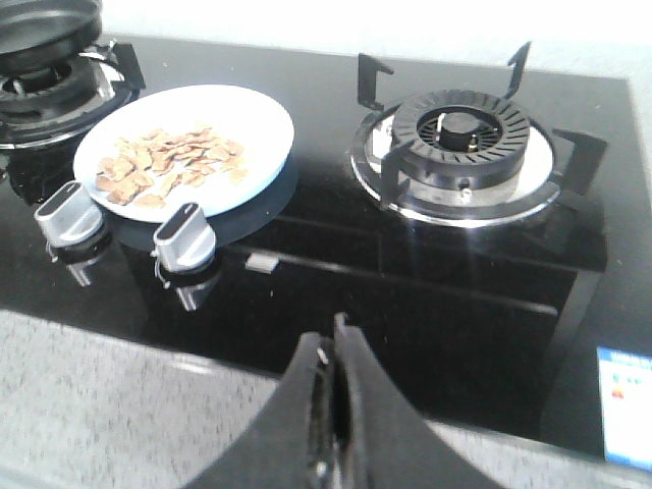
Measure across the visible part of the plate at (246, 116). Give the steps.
Real size ≈ 18.1 cm
Opposite edges: (74, 165), (291, 140)
Apparent size = √((291 − 74)² + (165 − 140)²) = 218 px
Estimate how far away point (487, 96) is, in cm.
44.1
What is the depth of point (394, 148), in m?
0.343
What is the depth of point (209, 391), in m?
0.294
